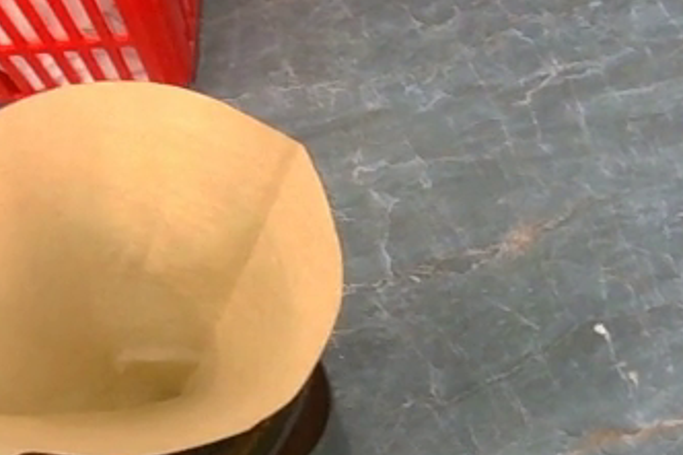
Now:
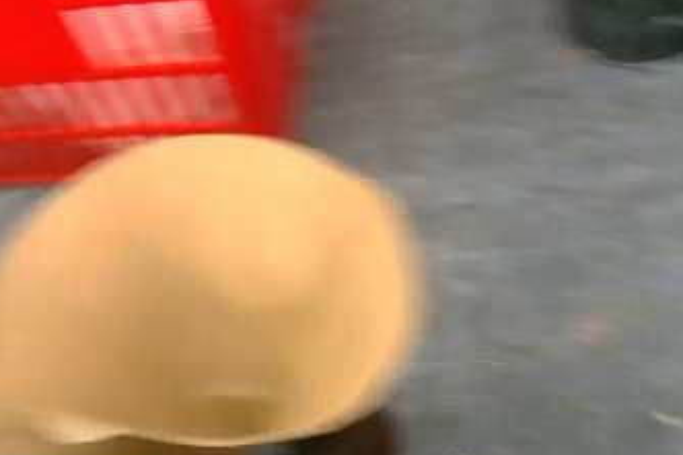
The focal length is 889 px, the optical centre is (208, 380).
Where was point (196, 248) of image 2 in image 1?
[96, 207]
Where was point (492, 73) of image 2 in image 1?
out of view
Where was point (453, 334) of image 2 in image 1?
[379, 251]
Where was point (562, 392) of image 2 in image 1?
[492, 306]
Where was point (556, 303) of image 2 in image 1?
[482, 213]
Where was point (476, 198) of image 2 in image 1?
[395, 103]
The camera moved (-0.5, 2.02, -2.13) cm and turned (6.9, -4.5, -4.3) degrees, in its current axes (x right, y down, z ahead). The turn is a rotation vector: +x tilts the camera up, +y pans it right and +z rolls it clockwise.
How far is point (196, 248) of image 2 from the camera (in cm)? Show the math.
Match in image 1: (96, 207)
Lens distortion: small
Corrected for the turn = (96, 207) rotated by (-6.9, 4.5, 4.3) degrees = (177, 312)
Shift in y = 312 - 248 = 64 px
Pixels from centre = 312 - 380 = -68 px
Depth = (focal length × move down - pixels from centre × move ahead) / shift = (889 × 2.02 - (-68) × (-2.13)) / 64 = (1795.78 - 144.84) / 64 = 1650.94 / 64 = 25.8 cm
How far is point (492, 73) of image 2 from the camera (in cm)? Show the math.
Match in image 1: out of view, so can't triangulate
Depth ≈ 50.0 cm
